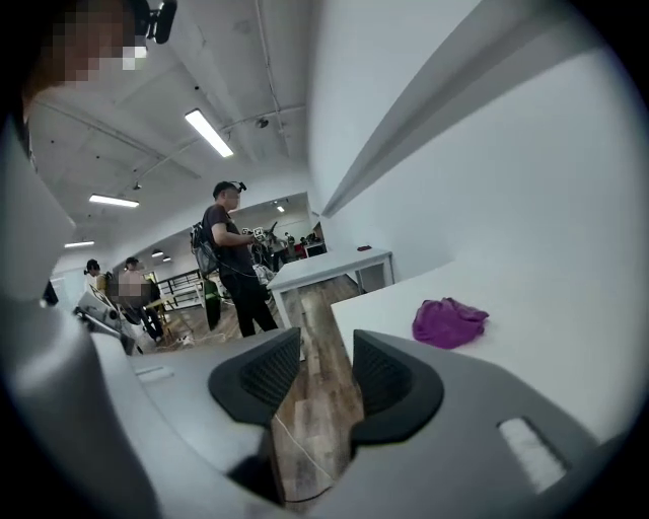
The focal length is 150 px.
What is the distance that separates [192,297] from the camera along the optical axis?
3462 millimetres

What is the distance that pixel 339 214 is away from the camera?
7.947ft

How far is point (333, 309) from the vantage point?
1.605ft

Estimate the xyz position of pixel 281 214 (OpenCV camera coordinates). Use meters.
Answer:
(-1.362, -1.223, 4.432)

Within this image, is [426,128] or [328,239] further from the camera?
[328,239]

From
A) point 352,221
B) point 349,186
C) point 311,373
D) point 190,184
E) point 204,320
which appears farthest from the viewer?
point 190,184

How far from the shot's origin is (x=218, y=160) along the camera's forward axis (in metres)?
2.730

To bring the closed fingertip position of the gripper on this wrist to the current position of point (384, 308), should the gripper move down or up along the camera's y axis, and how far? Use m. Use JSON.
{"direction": "down", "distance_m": 0.104}

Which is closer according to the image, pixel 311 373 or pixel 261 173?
pixel 311 373

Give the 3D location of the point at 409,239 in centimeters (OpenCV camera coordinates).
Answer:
(51.4, -9.4, 88.1)

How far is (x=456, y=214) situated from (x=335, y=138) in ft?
4.079

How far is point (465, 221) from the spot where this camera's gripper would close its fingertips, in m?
0.686

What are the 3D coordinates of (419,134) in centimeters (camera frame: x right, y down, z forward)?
(43.5, -56.6, 53.9)

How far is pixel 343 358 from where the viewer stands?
1101 mm

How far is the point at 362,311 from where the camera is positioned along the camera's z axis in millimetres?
431

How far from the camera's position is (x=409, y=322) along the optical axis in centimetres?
32.3

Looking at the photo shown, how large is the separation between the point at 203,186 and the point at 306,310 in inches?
153.24

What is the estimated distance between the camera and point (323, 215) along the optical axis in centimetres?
333.1

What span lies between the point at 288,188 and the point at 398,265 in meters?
3.172

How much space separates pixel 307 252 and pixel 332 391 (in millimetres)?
3798

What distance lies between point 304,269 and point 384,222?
768 mm

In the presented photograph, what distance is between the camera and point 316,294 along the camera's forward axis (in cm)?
259.2

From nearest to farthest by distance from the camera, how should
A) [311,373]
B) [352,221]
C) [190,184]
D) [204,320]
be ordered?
1. [311,373]
2. [352,221]
3. [204,320]
4. [190,184]

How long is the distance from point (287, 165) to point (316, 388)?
13.164 feet

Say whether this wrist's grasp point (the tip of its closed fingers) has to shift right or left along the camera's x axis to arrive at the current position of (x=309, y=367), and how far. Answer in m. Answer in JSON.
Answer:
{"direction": "left", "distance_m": 0.130}

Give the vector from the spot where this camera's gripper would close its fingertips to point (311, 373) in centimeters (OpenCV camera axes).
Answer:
(-10.8, 87.5, 90.8)

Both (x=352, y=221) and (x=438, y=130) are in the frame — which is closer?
(x=438, y=130)
